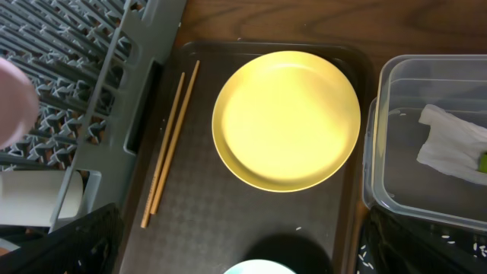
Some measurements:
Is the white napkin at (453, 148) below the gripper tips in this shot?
no
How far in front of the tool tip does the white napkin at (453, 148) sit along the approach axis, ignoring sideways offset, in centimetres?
15 cm
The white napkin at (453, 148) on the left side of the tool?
no
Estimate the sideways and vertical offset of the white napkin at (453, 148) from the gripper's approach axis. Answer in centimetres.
22 cm right, 4 cm down
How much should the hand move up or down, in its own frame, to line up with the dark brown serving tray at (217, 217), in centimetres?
16 cm down
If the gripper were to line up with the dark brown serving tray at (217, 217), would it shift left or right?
left
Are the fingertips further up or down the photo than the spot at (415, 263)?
up
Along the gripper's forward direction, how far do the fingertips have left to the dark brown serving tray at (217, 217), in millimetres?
179 mm
